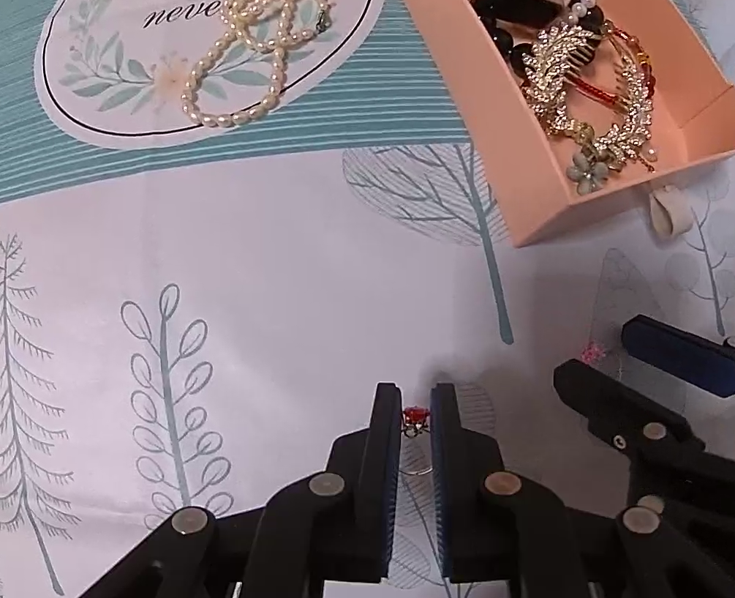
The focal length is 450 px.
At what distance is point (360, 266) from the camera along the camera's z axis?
168 mm

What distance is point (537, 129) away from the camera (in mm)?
128

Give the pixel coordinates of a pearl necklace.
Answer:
(254, 52)

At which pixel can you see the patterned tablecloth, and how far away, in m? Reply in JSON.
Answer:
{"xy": [172, 268], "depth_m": 0.163}

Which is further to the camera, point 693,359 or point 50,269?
point 50,269

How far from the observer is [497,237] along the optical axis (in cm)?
17.3

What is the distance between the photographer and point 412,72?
0.184 meters

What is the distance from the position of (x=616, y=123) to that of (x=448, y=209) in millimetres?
95

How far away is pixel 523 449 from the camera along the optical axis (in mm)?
159

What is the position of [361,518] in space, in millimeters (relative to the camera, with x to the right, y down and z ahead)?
(-2, 39, 74)

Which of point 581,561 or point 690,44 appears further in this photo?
point 690,44

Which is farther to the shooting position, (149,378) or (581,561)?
(149,378)

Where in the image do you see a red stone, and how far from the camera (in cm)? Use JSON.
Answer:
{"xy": [415, 414], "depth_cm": 15.7}

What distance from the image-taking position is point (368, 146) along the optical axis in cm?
17.6

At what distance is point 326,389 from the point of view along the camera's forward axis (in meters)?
0.159

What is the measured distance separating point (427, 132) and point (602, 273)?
96 mm

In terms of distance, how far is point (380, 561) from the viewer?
0.067 meters

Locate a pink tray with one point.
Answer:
[707, 157]

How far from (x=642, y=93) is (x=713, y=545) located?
0.196 meters

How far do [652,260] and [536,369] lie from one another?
8.0 cm

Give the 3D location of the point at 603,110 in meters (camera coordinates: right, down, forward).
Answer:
(0.116, -0.093, 0.186)
